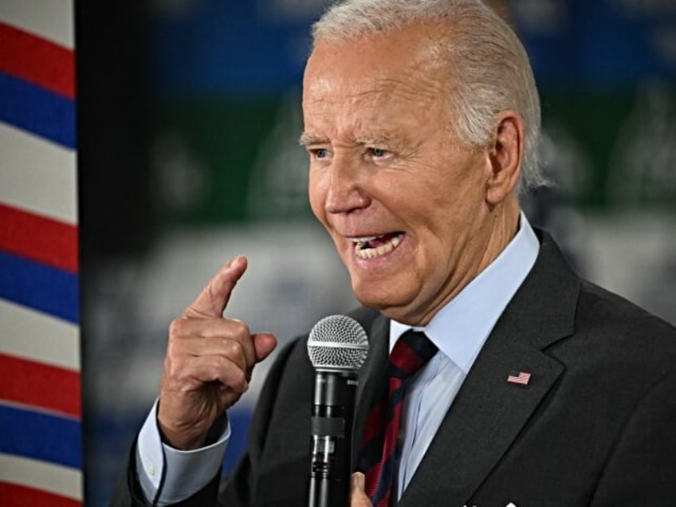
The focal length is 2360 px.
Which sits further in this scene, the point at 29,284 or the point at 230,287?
the point at 29,284

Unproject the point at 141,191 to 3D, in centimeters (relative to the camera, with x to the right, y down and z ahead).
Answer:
(-56, -18, 672)

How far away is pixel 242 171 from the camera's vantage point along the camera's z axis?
264 inches

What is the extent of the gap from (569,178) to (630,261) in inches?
11.5

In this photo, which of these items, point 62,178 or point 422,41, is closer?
point 422,41

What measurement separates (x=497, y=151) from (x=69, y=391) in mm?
1544

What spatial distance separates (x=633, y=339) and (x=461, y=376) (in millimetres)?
389

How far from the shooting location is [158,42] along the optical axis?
6.73 meters

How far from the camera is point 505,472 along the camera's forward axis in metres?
4.00

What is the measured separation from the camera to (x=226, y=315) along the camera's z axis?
6578 mm

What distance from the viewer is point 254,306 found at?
665cm

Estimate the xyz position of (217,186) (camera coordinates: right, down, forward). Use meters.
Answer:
(-0.34, -0.19, 6.73)

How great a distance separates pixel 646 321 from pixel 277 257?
2.51 m

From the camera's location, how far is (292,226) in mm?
6629

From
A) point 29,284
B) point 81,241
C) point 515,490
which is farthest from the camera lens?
point 81,241

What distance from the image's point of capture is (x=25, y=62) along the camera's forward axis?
5484 millimetres

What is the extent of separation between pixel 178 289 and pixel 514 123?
8.11 feet

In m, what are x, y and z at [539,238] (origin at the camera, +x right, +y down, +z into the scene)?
(0.40, -0.03, 4.64)

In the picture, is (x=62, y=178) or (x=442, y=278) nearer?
(x=442, y=278)

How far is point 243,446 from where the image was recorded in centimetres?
678

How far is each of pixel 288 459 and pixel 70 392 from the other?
0.89 m

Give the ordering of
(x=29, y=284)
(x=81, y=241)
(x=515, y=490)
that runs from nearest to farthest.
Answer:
(x=515, y=490) < (x=29, y=284) < (x=81, y=241)

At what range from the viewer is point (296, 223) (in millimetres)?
6625
